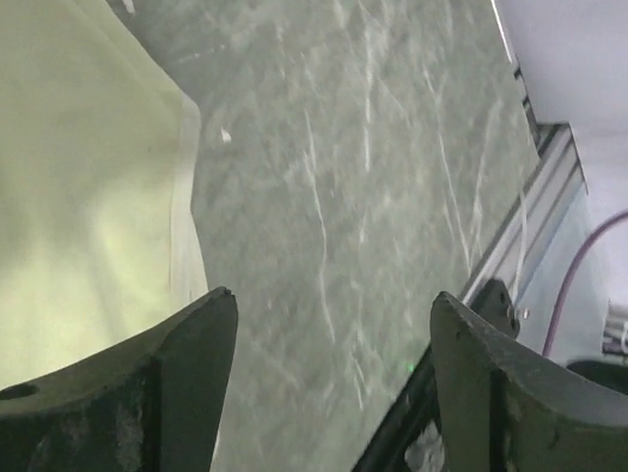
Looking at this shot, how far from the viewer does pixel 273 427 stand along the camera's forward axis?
280 mm

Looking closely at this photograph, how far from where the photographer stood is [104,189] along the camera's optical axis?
0.696 feet

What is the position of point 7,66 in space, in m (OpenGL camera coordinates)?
(-0.106, 0.059, -0.187)

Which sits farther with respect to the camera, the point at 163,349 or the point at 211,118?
the point at 211,118

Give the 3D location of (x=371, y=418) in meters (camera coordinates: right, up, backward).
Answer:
(0.038, -0.119, -0.334)

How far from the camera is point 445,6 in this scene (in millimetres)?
349

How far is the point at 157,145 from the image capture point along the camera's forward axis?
0.737 feet

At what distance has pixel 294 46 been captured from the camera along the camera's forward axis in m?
0.267

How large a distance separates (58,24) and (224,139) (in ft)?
0.260

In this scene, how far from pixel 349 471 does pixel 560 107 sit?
38.3cm

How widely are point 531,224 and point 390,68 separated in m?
0.227

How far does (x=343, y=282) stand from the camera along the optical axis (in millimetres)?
306

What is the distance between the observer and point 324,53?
0.281m

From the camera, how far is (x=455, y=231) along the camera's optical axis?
14.95 inches

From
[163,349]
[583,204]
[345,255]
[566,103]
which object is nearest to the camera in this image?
[163,349]

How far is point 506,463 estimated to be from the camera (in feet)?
0.237

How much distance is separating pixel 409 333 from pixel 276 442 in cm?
12.1

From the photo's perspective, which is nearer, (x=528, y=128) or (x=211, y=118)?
(x=211, y=118)

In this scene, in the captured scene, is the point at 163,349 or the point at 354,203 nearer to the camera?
the point at 163,349

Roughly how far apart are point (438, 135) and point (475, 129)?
0.160 ft

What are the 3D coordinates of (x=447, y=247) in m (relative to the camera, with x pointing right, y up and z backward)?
(0.099, -0.008, -0.375)

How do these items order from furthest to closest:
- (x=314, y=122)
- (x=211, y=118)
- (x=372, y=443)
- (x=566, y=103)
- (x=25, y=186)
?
(x=566, y=103), (x=372, y=443), (x=314, y=122), (x=211, y=118), (x=25, y=186)

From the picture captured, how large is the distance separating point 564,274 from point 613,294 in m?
0.158
